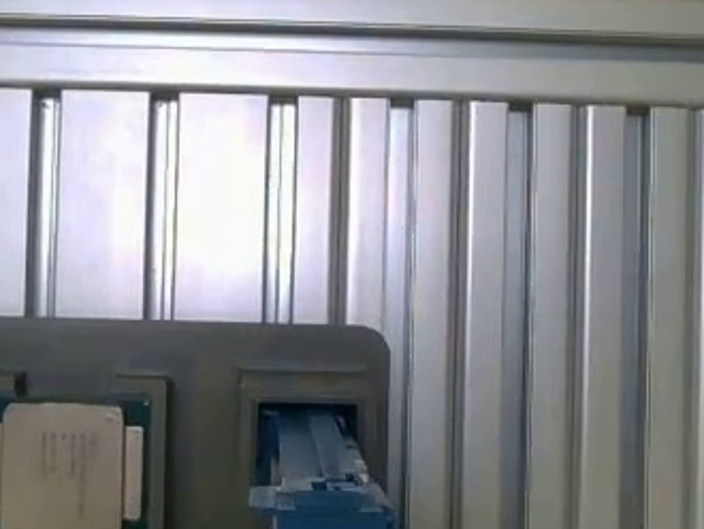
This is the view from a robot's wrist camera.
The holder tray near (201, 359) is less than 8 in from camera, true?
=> No.
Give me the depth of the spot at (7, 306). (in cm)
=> 26.5 cm.
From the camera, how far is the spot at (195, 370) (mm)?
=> 266 mm.
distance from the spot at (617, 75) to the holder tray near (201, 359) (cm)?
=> 16.9 cm.
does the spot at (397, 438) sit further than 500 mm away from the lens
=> No.
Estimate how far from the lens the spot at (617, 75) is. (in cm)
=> 29.3 cm.
